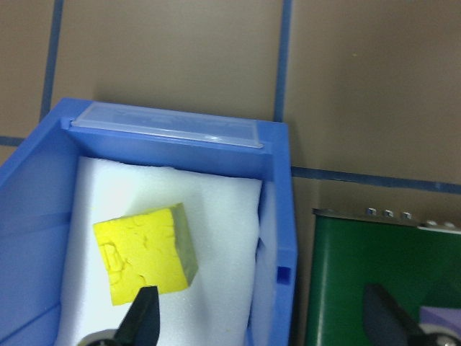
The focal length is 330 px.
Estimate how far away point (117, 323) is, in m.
0.298
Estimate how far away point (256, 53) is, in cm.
34.5
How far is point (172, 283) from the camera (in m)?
0.249
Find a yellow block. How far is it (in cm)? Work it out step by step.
Position in the image: (147, 254)
Edge pixels: (103, 265), (191, 244)
Span in pixels = sqrt((191 - 103)^2 + (265 - 244)^2) = 90 px
True span ≈ 7.2 cm
Distance = focal length * true span / span in pixels = 330 * 7.2 / 90 = 26.4 cm
